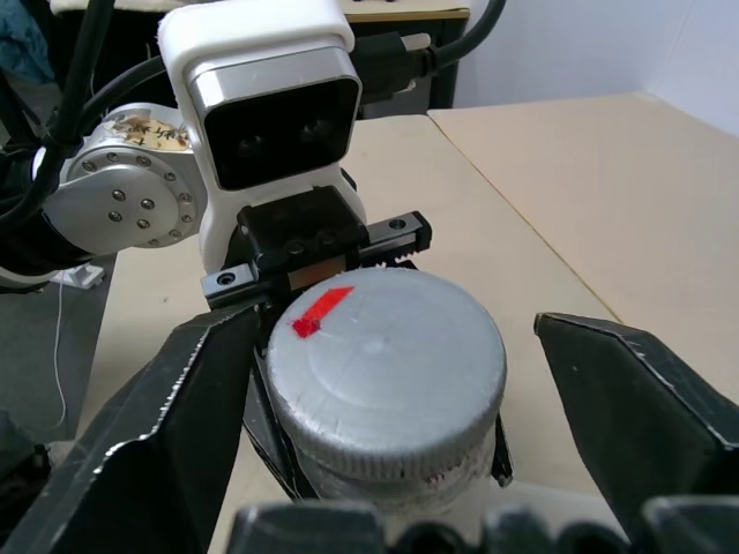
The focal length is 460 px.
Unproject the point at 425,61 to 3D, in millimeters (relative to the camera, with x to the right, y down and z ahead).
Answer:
(19, -67, 142)

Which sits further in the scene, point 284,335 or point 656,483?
point 284,335

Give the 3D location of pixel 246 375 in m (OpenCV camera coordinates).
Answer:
(-0.024, 0.021, 0.094)

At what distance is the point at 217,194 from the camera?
0.474ft

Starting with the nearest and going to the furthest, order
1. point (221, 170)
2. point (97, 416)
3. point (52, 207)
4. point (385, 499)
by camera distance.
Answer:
point (97, 416), point (385, 499), point (221, 170), point (52, 207)

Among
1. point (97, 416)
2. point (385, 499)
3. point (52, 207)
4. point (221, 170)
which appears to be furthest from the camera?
point (52, 207)

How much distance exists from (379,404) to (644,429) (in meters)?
0.042

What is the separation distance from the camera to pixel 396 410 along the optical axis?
3.21 inches

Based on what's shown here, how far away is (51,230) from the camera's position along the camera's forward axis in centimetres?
21.0

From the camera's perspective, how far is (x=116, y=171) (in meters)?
0.190

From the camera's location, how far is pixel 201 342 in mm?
74

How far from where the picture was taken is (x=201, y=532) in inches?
2.68

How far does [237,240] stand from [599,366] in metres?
0.118

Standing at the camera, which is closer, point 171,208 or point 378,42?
point 378,42

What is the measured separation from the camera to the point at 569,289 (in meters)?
0.393

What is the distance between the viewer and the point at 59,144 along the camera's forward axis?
0.147 metres

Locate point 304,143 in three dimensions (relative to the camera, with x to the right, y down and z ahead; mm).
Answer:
(-17, -38, 132)

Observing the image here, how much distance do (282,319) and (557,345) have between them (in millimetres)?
59

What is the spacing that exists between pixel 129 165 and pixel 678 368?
200 millimetres

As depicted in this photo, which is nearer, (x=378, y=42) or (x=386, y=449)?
(x=386, y=449)

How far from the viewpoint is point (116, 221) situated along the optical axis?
208 millimetres

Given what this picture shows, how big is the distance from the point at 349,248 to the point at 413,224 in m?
0.026

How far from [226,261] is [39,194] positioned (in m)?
0.078
